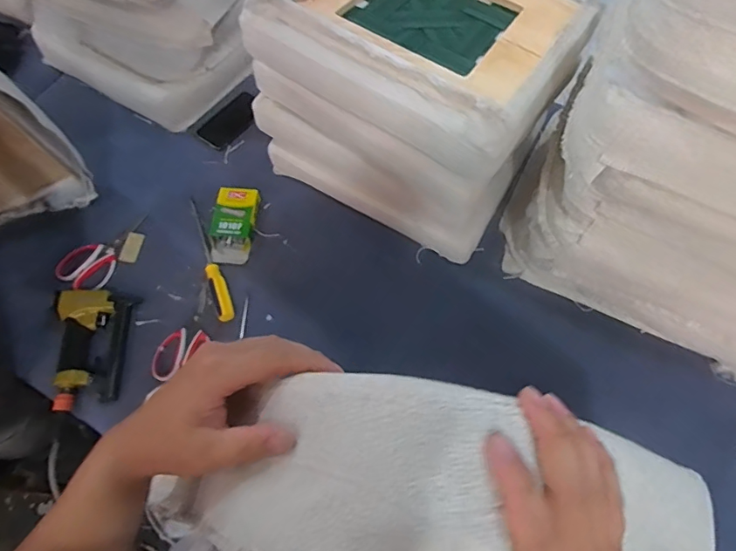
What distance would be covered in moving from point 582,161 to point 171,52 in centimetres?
88.1

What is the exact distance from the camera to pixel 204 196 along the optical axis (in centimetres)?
104.2

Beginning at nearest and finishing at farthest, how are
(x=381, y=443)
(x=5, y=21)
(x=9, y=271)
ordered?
(x=381, y=443) → (x=9, y=271) → (x=5, y=21)

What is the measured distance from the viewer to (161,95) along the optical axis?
1082 mm

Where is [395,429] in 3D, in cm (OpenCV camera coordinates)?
(1.5, 8.1, 25.6)

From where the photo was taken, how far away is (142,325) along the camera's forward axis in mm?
912

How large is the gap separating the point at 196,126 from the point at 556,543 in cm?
111.6

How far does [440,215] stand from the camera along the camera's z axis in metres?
0.809

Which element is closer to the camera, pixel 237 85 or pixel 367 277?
pixel 367 277

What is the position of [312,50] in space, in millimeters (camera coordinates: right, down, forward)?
(-84, -343, 745)

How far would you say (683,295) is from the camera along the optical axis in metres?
0.712

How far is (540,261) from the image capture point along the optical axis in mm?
805

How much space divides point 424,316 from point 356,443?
0.690 m

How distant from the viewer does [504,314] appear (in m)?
0.947

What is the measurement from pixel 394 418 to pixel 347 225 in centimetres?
75.4

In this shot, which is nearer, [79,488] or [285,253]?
[79,488]

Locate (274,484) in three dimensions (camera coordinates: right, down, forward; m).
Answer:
(-0.059, 0.133, 0.311)

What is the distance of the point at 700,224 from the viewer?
0.584m

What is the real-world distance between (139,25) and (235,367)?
0.985 meters

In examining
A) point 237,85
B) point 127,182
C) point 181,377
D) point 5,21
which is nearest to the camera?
point 181,377

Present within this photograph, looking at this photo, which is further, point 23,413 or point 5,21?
point 5,21

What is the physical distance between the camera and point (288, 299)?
92.9cm

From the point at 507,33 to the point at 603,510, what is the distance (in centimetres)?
72.7
